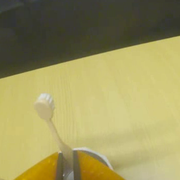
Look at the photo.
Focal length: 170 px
depth of point 168,111:
27 centimetres
point 85,52 camera range:
47 centimetres
greater camera distance (point 46,35, point 158,96):
point 46,35
point 163,118 camera distance:
26 centimetres
closer to viewer point 60,44 vs point 88,84:
point 88,84
point 46,35 ↔ point 163,118 distance:
36 centimetres
